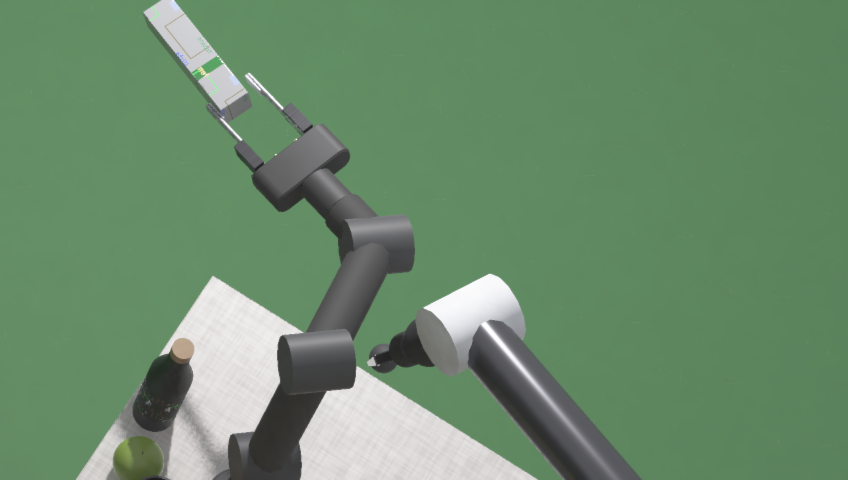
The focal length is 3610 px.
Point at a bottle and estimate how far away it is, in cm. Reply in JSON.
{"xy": [164, 387], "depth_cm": 480.8}
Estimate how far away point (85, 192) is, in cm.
605.9
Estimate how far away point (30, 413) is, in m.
5.876
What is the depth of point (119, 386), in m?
5.932
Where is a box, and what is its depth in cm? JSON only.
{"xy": [197, 59], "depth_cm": 477.5}
